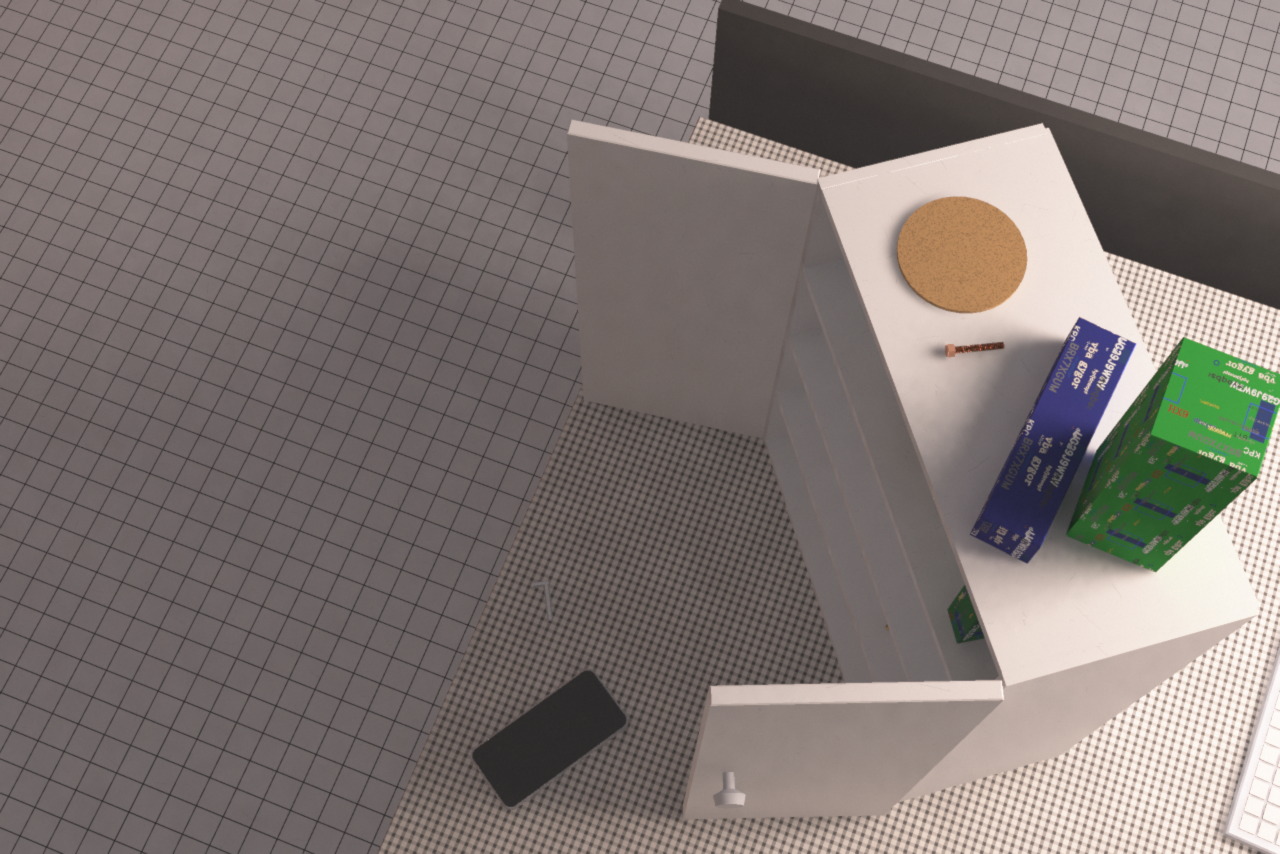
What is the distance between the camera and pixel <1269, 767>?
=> 1.61 meters
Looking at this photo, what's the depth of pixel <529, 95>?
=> 2.66 meters
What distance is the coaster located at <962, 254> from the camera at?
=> 1.22 meters
